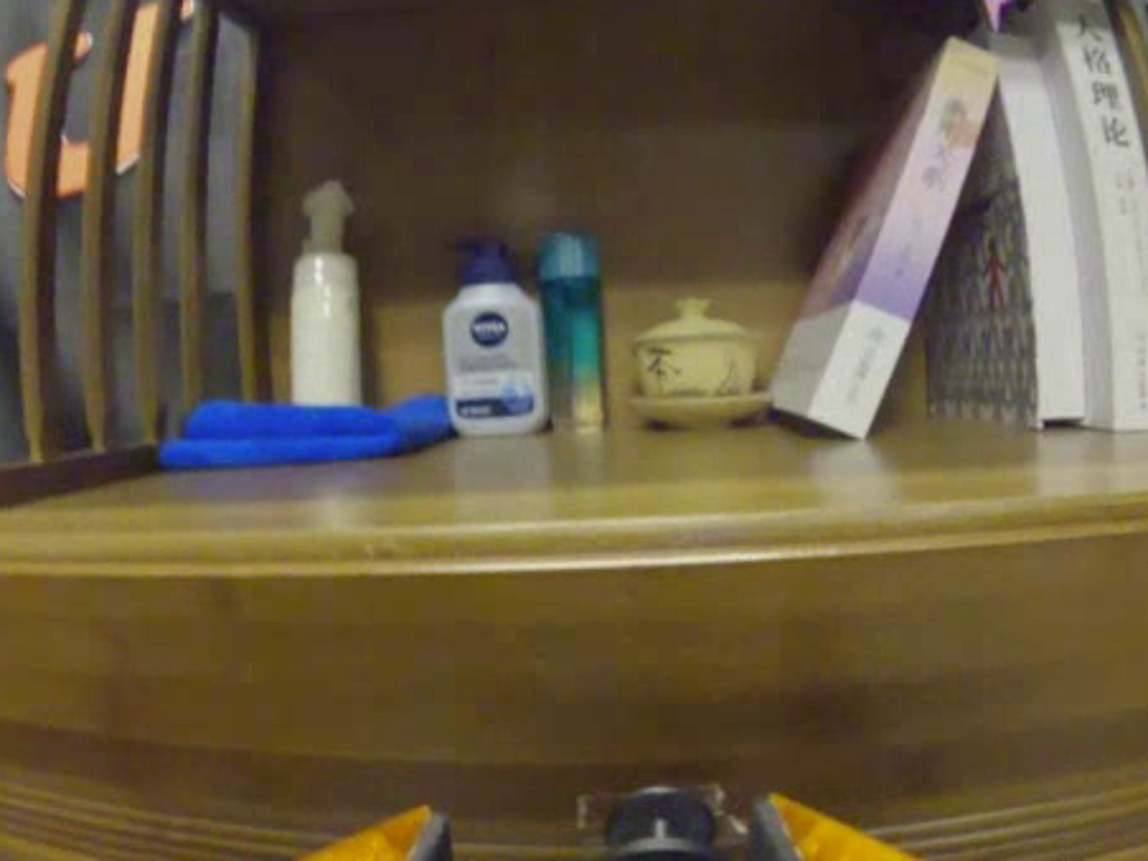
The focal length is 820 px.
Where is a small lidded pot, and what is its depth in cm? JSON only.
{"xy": [699, 354], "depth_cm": 43.4}
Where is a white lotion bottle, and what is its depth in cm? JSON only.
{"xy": [493, 359], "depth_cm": 48.2}
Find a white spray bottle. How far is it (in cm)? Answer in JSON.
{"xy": [323, 300], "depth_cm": 48.0}
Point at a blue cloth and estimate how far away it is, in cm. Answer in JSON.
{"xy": [298, 435], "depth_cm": 39.4}
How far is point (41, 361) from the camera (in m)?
0.299
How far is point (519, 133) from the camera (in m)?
0.500
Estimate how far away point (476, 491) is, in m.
0.255
